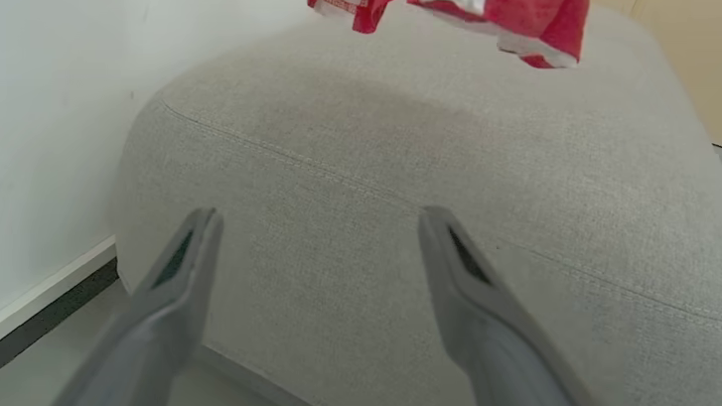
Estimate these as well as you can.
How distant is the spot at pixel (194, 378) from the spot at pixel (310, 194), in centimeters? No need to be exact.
The distance of the spot at pixel (310, 194) from the spot at pixel (194, 378) is about 32cm.

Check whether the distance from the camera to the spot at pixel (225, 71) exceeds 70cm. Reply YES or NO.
NO.

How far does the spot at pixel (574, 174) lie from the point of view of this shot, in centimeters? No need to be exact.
The depth of the spot at pixel (574, 174) is 38cm.

